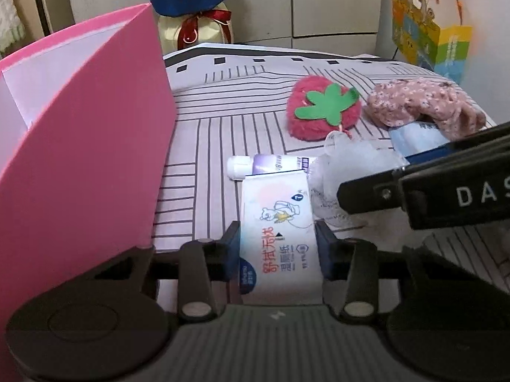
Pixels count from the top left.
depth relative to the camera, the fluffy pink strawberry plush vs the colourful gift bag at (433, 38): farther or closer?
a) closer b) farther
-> a) closer
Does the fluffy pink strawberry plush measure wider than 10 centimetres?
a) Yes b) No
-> b) No
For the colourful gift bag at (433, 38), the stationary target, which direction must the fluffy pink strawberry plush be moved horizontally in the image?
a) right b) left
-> a) right
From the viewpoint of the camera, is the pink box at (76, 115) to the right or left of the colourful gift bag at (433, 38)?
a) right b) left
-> b) left
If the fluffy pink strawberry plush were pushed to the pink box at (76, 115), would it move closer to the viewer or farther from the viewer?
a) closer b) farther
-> a) closer
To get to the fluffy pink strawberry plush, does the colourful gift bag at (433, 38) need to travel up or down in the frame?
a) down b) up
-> a) down
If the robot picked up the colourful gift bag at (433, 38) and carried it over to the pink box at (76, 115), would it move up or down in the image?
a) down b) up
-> a) down
